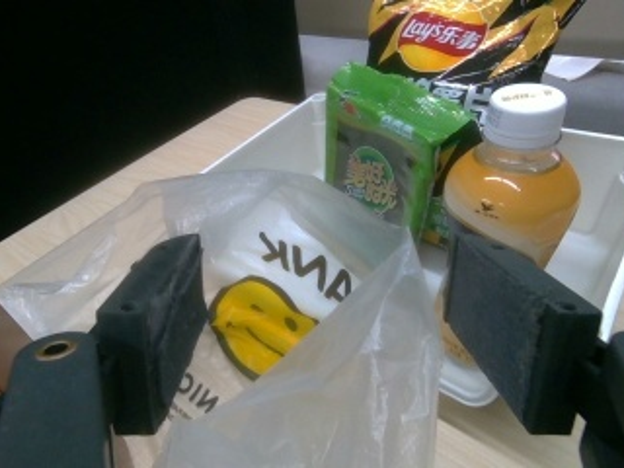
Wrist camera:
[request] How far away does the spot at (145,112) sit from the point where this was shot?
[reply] ~129.9 centimeters.
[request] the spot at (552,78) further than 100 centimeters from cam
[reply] Yes.
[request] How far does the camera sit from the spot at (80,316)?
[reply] ~25.2 centimeters.
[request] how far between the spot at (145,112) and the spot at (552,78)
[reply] ~173.4 centimeters.
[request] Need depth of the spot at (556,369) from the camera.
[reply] ~7.3 centimeters.
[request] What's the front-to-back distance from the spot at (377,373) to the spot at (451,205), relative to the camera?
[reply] ~12.2 centimeters.
